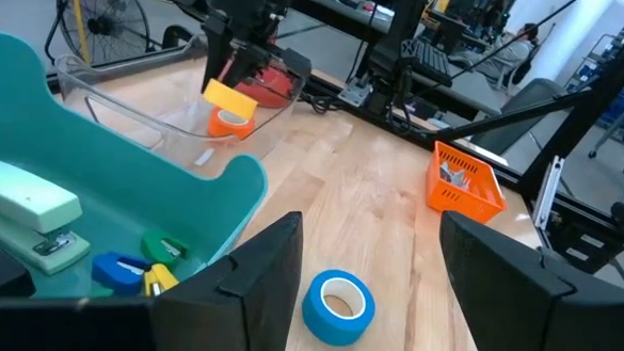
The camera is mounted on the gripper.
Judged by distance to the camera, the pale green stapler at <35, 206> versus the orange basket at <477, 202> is closer.
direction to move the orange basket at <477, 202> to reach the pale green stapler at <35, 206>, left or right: left
